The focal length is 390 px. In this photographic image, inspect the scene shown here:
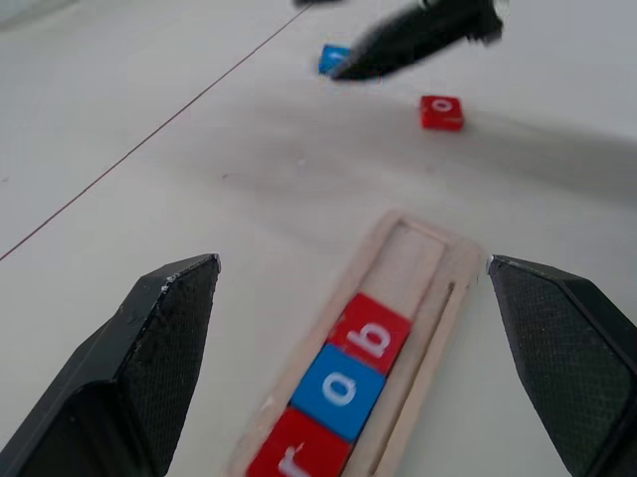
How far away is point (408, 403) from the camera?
166 millimetres

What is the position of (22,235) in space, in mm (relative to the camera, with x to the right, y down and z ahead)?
(-159, -3, 208)

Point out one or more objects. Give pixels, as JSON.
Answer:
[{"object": "blue block", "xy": [333, 58]}]

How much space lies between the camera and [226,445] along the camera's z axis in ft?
0.505

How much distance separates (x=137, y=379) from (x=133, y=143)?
9.07 inches

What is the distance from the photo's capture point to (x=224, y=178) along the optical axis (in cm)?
24.0

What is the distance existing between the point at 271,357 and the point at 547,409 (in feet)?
0.400

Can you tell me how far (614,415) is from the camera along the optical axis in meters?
0.059

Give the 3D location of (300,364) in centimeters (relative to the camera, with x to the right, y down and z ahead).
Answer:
(-0.8, 5.5, 17.5)

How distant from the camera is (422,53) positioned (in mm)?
208

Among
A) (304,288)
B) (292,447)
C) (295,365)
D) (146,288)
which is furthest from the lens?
(304,288)

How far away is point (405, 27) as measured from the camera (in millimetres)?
201

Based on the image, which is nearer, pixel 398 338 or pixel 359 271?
pixel 398 338

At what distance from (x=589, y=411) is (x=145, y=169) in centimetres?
24.4

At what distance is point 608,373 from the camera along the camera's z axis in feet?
0.199

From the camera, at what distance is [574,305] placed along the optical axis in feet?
0.225

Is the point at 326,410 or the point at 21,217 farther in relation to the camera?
the point at 21,217
